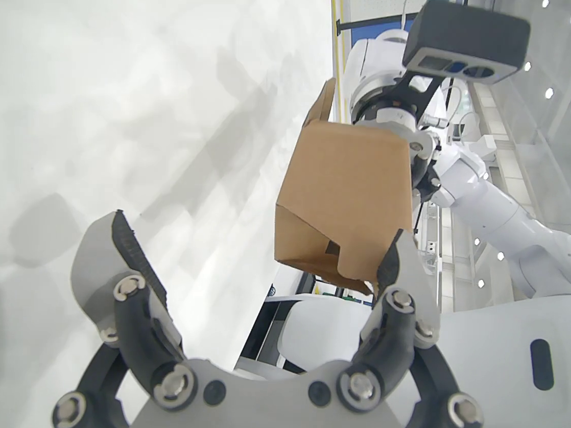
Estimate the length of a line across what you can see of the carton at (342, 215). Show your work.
Actual span ≈ 12.0 cm
Edge pixels: (321, 276), (375, 127)
Span in pixels = √((375 − 321)² + (276 − 127)²) = 158 px
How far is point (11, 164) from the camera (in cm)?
10.5
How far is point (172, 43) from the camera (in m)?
0.176
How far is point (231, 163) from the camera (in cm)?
27.0
